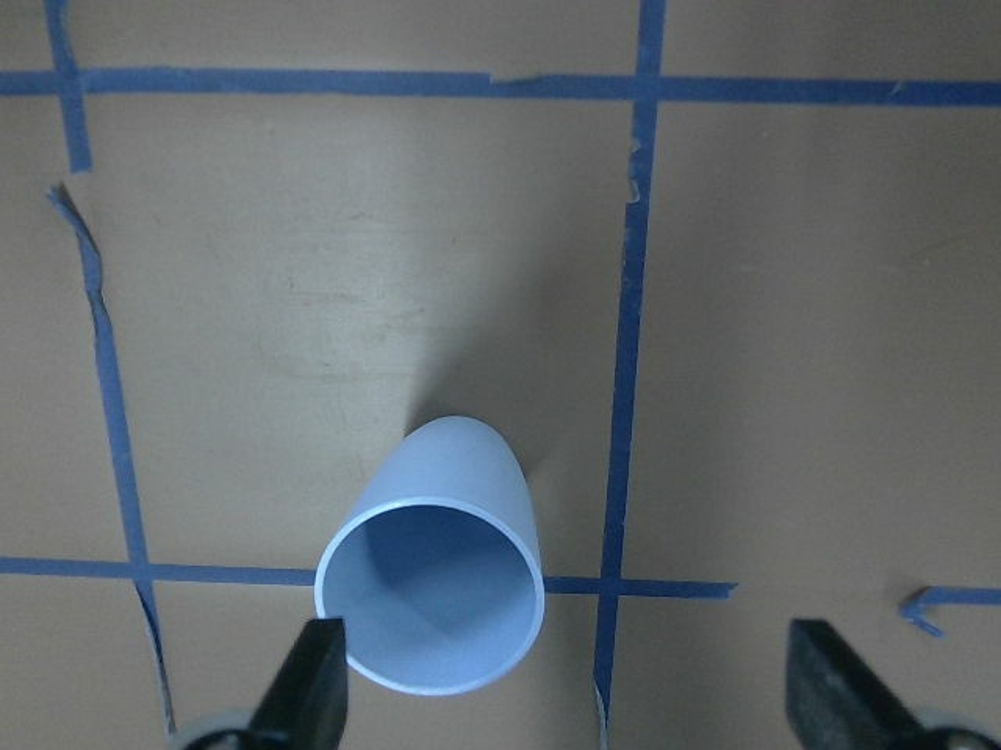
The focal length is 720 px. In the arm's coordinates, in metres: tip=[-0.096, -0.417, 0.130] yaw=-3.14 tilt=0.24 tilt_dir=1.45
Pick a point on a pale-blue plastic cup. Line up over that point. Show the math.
Pale-blue plastic cup: at (429, 571)
Going straight down, the gripper lands at: (544, 392)
Offset right in the picture ≈ -0.048 m
Offset up in the picture ≈ -0.071 m
Picture right, in the arm's axes = (cos(yaw), sin(yaw)) = (cos(-3.14), sin(-3.14)) = (-1.000, -0.002)
Picture up, in the arm's axes = (-sin(yaw), cos(yaw)) = (0.002, -1.000)
Move = offset right · picture right + offset up · picture up = -0.048 · (-1.000, -0.002) + (-0.071) · (0.002, -1.000) = (0.048, 0.071) m
Goal = tip + move = (-0.096, -0.417) + (0.048, 0.071) = (-0.048, -0.346) m
Distance to move = √(0.048² + 0.071²) = 0.086 m
Lined up already (within 0.02 m)? 0.086 ≥ 0.02, so no
